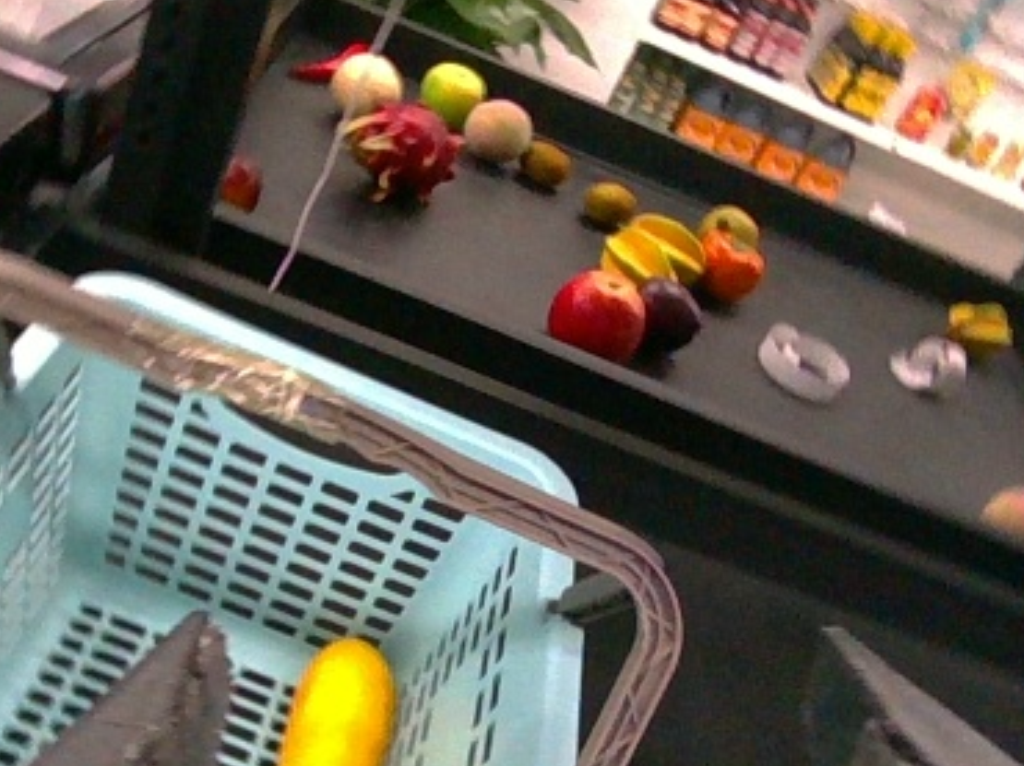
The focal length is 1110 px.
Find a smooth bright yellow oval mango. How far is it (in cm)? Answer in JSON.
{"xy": [336, 725], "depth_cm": 59.4}
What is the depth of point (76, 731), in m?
0.082
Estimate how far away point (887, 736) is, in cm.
8.3
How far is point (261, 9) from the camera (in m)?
0.797
